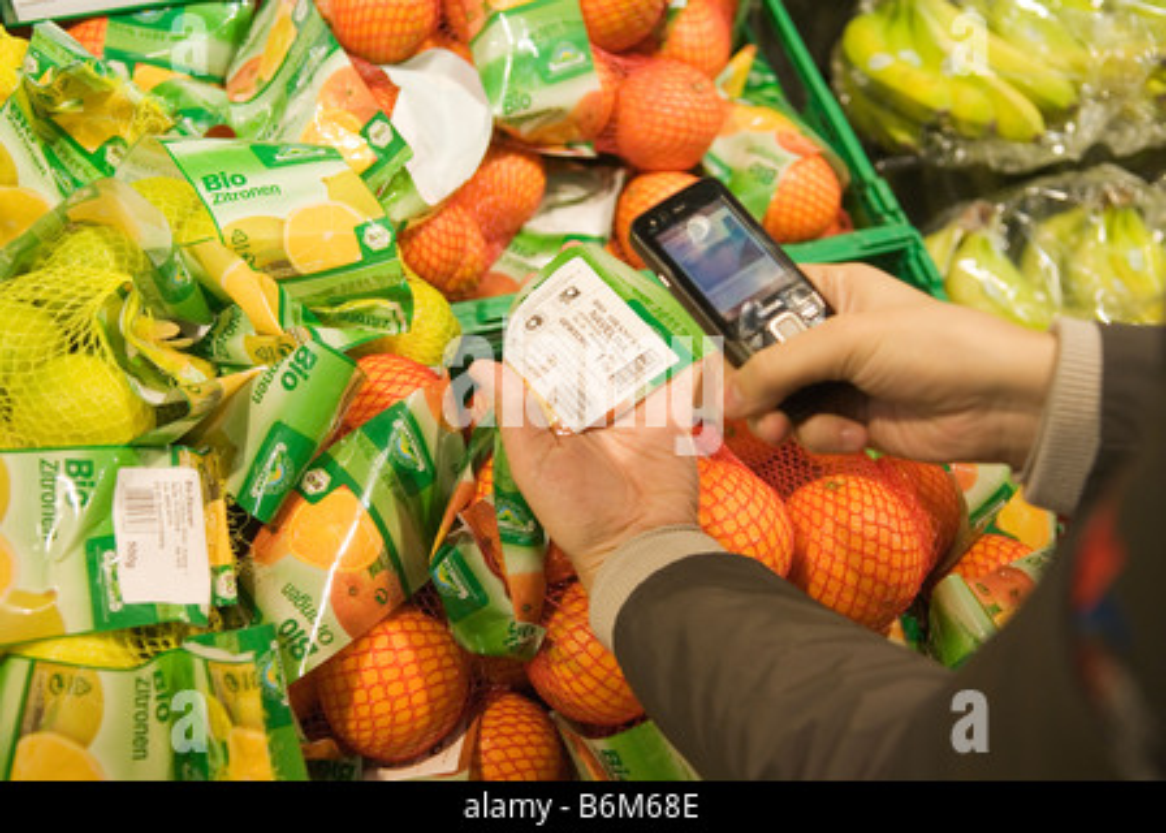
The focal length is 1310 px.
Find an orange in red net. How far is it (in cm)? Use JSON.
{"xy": [396, 688], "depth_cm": 57.7}
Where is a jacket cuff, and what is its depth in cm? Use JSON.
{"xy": [1068, 420], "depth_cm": 48.4}
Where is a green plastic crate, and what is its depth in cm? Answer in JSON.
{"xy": [844, 251], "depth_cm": 80.4}
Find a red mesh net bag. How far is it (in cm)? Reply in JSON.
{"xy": [857, 524], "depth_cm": 60.9}
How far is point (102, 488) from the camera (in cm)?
53.4
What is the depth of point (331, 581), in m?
0.565
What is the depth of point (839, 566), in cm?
61.0
